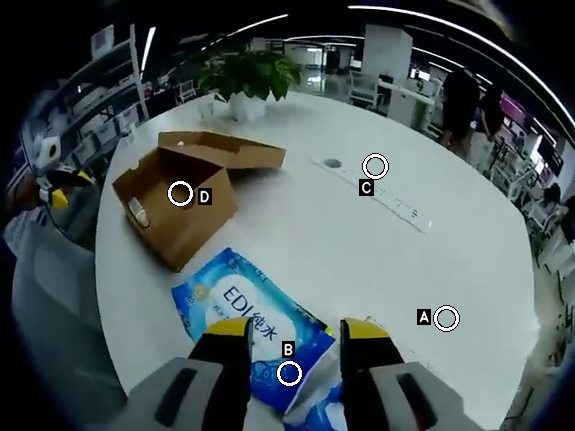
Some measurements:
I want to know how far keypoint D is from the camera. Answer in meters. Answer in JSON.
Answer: {"estimate_m": 0.360}
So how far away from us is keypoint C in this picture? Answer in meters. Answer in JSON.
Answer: {"estimate_m": 0.423}
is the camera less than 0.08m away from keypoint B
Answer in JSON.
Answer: {"estimate": false}
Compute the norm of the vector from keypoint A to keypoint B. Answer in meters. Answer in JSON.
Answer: {"estimate_m": 0.236}
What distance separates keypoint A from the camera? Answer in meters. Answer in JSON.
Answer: {"estimate_m": 0.196}
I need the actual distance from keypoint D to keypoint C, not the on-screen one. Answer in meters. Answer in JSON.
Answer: {"estimate_m": 0.463}
